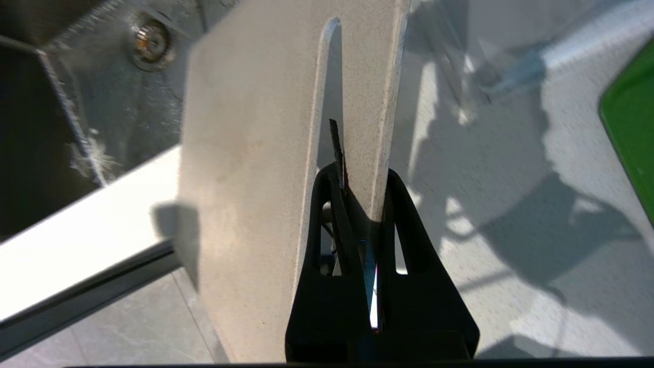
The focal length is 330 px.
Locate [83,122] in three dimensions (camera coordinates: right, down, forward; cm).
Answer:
(-51.2, -13.1, 68.1)

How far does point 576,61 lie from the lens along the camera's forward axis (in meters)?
0.325

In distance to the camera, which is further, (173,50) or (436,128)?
(173,50)

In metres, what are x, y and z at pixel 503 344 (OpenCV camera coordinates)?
(0.197, 0.179, 0.364)

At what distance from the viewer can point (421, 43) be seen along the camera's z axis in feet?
1.134

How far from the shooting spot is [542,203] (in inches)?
13.64

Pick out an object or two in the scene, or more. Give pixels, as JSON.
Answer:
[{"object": "board", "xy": [245, 154]}]

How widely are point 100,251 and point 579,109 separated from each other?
59.2 cm

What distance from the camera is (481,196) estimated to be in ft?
1.173

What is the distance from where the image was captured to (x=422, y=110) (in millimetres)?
353

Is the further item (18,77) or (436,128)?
(18,77)

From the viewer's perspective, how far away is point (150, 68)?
64.4 centimetres

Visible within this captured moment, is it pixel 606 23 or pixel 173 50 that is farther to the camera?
pixel 173 50

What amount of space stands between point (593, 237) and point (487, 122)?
164 millimetres

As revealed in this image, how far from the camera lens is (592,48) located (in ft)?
1.042

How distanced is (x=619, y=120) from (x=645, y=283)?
17.0 cm

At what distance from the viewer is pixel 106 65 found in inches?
26.03

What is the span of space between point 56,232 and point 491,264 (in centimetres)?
55.7
